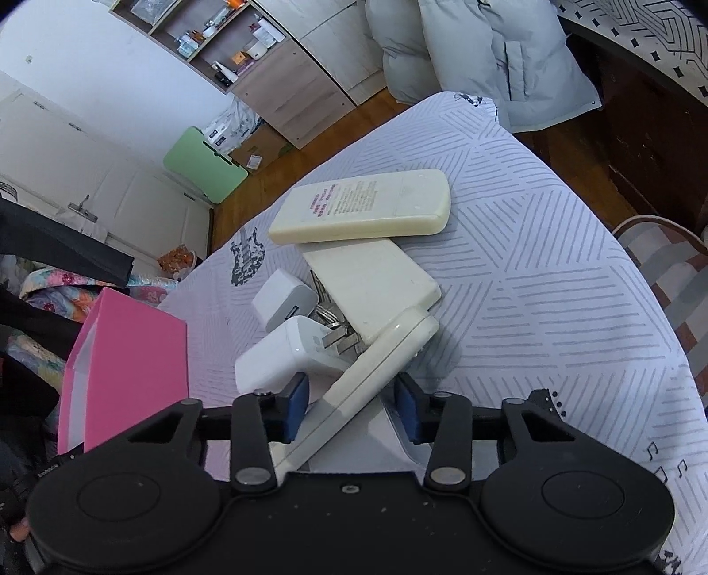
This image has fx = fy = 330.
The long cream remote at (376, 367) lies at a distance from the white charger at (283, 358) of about 5.4 cm.
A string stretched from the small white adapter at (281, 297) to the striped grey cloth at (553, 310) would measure 17.8 cm.
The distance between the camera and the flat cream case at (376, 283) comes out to 20.3 cm.
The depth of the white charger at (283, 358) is 16.4 cm.
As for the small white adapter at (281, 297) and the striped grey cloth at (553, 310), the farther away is the small white adapter.
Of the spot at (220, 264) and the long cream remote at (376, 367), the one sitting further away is the spot at (220, 264).
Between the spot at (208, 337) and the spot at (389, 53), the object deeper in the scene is the spot at (389, 53).
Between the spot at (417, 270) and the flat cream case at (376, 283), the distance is 2.7 cm.
